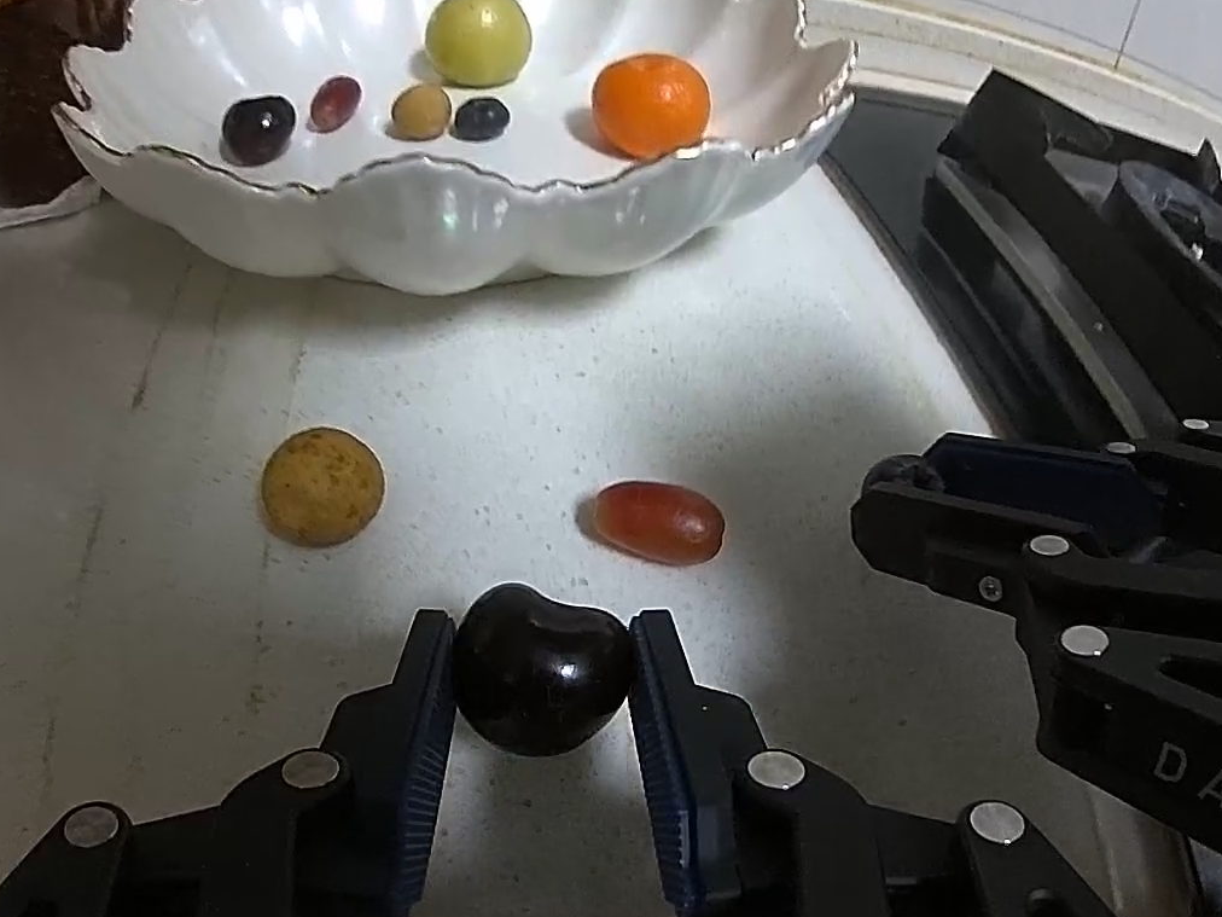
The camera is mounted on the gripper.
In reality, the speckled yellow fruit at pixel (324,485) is 26 millimetres wide.
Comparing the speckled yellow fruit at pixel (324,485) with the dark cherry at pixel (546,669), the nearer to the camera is the dark cherry.
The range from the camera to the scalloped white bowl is 153 millimetres.
